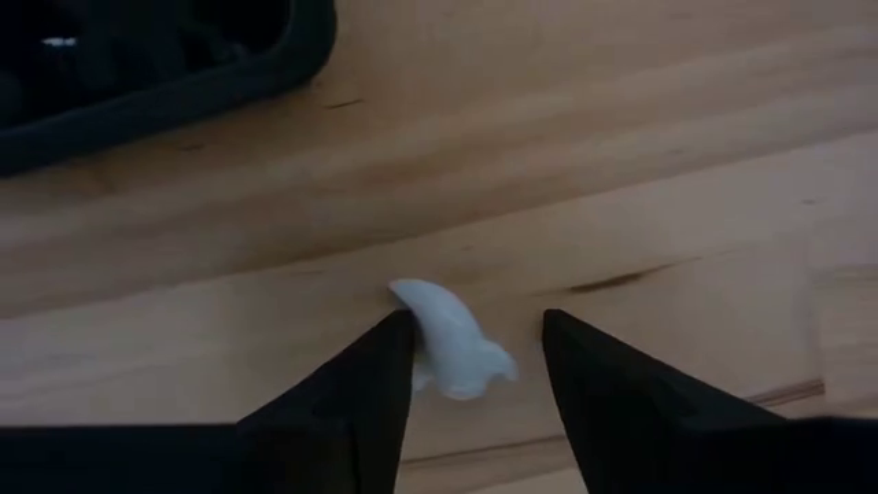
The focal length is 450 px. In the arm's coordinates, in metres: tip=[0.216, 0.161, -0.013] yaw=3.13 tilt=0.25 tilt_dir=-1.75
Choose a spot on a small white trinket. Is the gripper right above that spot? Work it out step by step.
Small white trinket: at (468, 358)
Spot straight below the gripper: (483, 328)
Offset right in the image ≈ -0.004 m
Offset up in the image ≈ -0.005 m
Image right, in the arm's axes = (cos(yaw), sin(yaw)) = (cos(3.13), sin(3.13)) = (-1.000, 0.012)
Image up, in the arm's axes = (-sin(yaw), cos(yaw)) = (-0.012, -1.000)
Move = offset right × image right + offset up × image up = -0.004 × (-1.000, 0.012) + (-0.005) × (-0.012, -1.000) = (0.004, 0.005) m
New position = tip + move = (0.216, 0.161) + (0.004, 0.005) = (0.220, 0.166) m
Distance to move = √(0.004² + 0.005²) = 0.006 m
Lined up (within 0.02 m)? 0.006 < 0.02, so yes
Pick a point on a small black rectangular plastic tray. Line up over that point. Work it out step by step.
Small black rectangular plastic tray: at (276, 63)
Spot straight below the gripper: (483, 328)
Offset right in the image ≈ -0.043 m
Offset up in the image ≈ 0.060 m
Image right, in the arm's axes = (cos(yaw), sin(yaw)) = (cos(3.13), sin(3.13)) = (-1.000, 0.012)
Image up, in the arm's axes = (-sin(yaw), cos(yaw)) = (-0.012, -1.000)
Move = offset right × image right + offset up × image up = -0.043 × (-1.000, 0.012) + 0.060 × (-0.012, -1.000) = (0.042, -0.061) m
New position = tip + move = (0.216, 0.161) + (0.042, -0.061) = (0.258, 0.100) m
Distance to move = √(0.042² + (-0.061)²) = 0.074 m
Lined up to begin with (within 0.02 m)? 0.074 ≥ 0.02, so no
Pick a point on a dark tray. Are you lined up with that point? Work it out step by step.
Dark tray: at (92, 93)
Spot straight below the gripper: (483, 328)
Offset right in the image ≈ -0.081 m
Offset up in the image ≈ 0.053 m
Image right, in the arm's axes = (cos(yaw), sin(yaw)) = (cos(3.13), sin(3.13)) = (-1.000, 0.012)
Image up, in the arm's axes = (-sin(yaw), cos(yaw)) = (-0.012, -1.000)
Move = offset right × image right + offset up × image up = -0.081 × (-1.000, 0.012) + 0.053 × (-0.012, -1.000) = (0.080, -0.054) m
New position = tip + move = (0.216, 0.161) + (0.080, -0.054) = (0.296, 0.107) m
Distance to move = √(0.080² + (-0.054)²) = 0.097 m
Lined up (within 0.02 m)? 0.097 ≥ 0.02, so no
